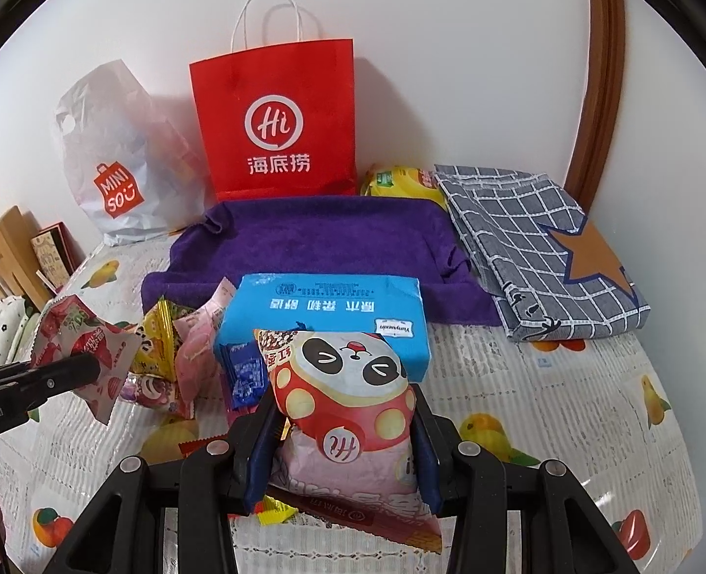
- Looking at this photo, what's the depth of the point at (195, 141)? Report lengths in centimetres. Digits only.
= 45.0
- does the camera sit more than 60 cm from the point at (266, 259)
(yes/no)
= No.
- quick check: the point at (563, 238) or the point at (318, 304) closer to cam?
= point at (318, 304)
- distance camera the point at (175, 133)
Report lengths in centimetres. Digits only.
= 38.9
